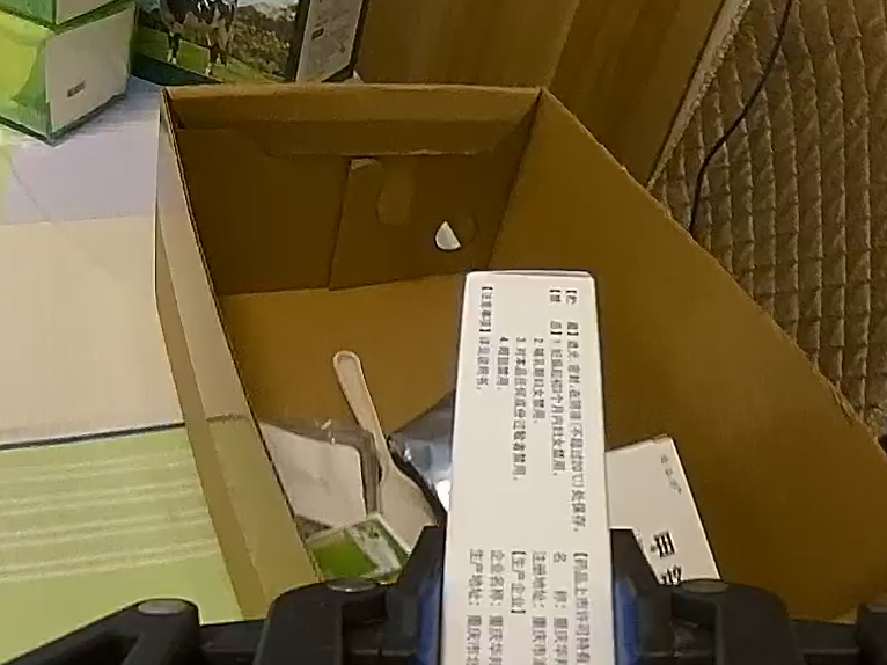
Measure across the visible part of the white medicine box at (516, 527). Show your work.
True span ~ 2.5 cm
Endpoints: (447, 527), (609, 527)
Span in pixels = 609 - 447 = 162 px
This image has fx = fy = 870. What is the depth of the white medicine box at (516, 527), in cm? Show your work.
Distance from the camera = focal length * true span / span in pixels = 870 * 2.5 / 162 = 13.4 cm
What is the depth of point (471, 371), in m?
0.153
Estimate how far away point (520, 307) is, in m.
0.164
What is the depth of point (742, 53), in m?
0.856
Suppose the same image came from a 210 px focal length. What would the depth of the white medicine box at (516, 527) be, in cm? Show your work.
Distance from the camera = focal length * true span / span in pixels = 210 * 2.5 / 162 = 3.2 cm
